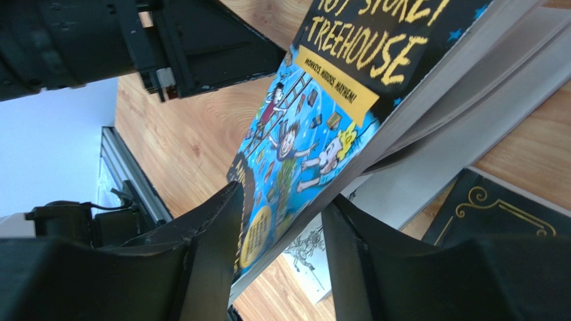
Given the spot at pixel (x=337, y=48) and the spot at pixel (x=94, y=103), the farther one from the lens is the spot at pixel (x=94, y=103).
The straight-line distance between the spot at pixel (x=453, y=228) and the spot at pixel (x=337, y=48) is 4 in.
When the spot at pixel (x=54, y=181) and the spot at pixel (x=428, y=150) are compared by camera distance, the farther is the spot at pixel (x=54, y=181).
